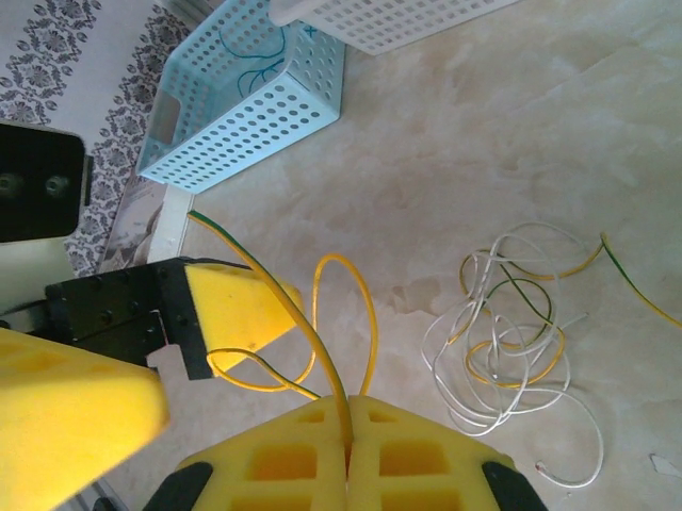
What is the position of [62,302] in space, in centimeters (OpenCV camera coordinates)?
(-10.9, 1.7, 16.2)

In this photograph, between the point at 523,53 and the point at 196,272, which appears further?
the point at 523,53

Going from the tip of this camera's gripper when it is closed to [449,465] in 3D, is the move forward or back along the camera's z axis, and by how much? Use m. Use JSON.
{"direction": "back", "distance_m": 0.030}

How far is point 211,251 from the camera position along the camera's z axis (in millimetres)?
510

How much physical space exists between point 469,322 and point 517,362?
1.50 inches

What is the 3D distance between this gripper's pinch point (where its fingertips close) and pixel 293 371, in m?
0.270

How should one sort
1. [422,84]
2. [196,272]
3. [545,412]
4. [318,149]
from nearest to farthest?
[196,272], [545,412], [422,84], [318,149]

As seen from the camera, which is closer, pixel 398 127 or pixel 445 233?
pixel 445 233

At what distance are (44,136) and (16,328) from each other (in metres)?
0.071

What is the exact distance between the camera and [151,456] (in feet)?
1.492

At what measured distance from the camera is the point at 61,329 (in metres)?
0.164

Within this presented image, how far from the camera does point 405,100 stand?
1.213 feet

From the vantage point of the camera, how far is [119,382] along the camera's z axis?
94 millimetres

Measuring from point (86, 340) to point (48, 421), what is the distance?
0.091 meters

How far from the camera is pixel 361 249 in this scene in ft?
1.140

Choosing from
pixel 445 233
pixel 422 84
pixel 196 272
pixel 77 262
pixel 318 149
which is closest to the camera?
pixel 196 272

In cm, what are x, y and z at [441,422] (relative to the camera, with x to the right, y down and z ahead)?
(6.2, 10.0, 25.7)

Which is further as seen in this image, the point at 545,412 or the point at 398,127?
the point at 398,127

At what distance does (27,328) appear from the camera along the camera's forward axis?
0.154m

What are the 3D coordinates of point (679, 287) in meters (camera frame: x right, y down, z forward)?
(0.164, 0.014, 0.201)

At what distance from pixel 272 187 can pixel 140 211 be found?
25.3 cm

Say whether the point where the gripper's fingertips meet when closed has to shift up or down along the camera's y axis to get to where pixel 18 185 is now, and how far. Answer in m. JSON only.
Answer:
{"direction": "up", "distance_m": 0.062}

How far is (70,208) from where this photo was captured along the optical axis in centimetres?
17.2

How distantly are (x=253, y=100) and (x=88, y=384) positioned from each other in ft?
1.153

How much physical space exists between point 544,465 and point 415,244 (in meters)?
0.162

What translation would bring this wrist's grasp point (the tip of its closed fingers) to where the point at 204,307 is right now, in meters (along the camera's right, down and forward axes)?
(-0.067, -0.013, 0.108)

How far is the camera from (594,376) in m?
0.212
